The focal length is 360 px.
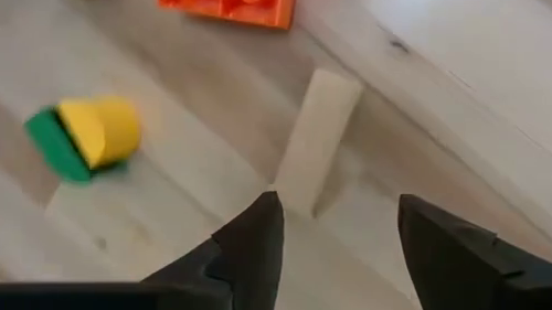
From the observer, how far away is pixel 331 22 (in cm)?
18.0

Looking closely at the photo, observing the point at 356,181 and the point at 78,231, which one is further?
the point at 78,231

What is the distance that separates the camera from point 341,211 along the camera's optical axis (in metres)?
0.20

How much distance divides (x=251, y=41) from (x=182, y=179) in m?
0.10

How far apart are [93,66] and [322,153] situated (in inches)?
6.08

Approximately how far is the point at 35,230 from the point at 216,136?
0.556ft

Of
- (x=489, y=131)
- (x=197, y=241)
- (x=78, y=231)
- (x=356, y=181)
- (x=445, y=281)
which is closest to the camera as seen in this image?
(x=445, y=281)

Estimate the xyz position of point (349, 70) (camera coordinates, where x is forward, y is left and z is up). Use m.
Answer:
(0.183, -0.038, 0.044)

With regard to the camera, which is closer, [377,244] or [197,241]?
[377,244]

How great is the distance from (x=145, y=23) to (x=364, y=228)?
173mm

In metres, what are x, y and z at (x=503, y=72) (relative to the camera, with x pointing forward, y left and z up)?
(0.160, -0.109, 0.040)

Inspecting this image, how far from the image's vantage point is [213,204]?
0.752 ft

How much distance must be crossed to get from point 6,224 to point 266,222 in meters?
0.29

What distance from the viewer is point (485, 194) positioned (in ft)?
0.58

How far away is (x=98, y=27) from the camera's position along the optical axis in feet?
0.73

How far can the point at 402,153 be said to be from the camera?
185mm

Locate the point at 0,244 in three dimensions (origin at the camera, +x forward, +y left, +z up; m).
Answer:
(0.297, 0.210, -0.068)

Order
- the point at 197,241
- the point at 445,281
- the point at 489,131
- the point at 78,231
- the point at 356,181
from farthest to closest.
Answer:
the point at 78,231
the point at 197,241
the point at 356,181
the point at 489,131
the point at 445,281

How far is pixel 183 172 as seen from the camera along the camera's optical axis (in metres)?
0.23

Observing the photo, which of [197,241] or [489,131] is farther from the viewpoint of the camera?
[197,241]

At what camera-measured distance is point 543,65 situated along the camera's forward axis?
0.507ft

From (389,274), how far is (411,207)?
0.419 ft

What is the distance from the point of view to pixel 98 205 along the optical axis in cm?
25.8
